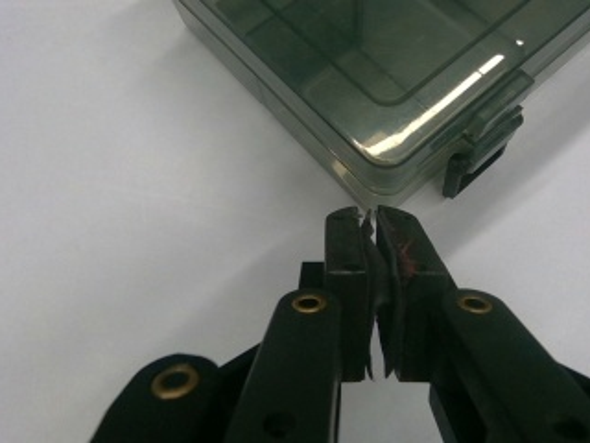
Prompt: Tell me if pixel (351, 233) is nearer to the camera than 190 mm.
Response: Yes

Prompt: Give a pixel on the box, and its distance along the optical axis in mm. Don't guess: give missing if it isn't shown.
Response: (371, 83), 106 mm

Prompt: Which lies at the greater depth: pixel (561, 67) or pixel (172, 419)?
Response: pixel (561, 67)

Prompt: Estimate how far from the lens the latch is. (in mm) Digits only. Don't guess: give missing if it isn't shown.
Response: 118

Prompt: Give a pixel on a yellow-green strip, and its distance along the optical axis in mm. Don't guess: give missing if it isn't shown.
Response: missing

